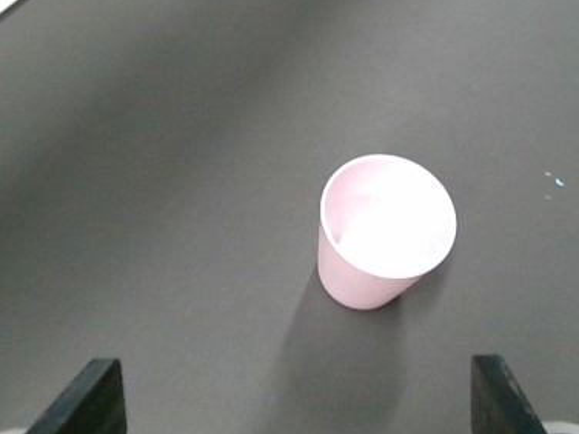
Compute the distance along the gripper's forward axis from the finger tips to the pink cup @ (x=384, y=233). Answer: Looks like 23.4 centimeters.
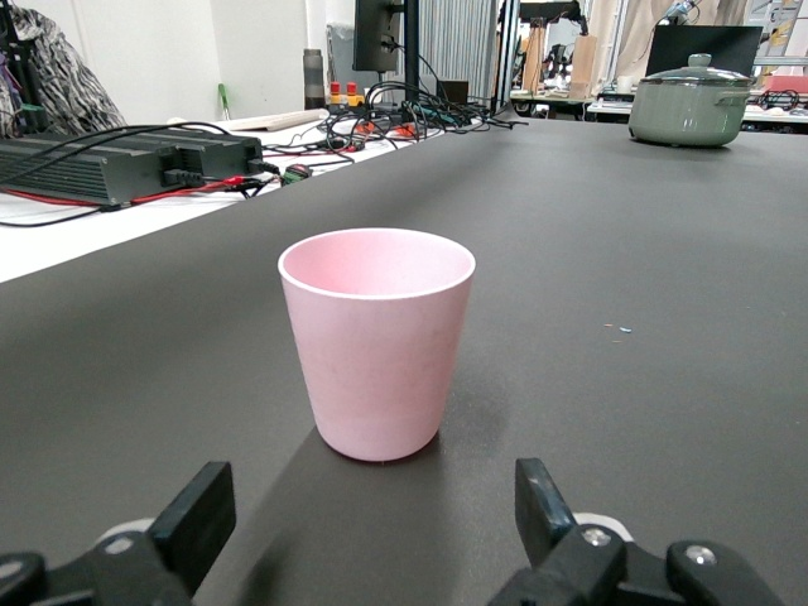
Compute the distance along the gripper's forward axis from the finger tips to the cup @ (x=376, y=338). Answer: Looks like 0.9 centimeters.
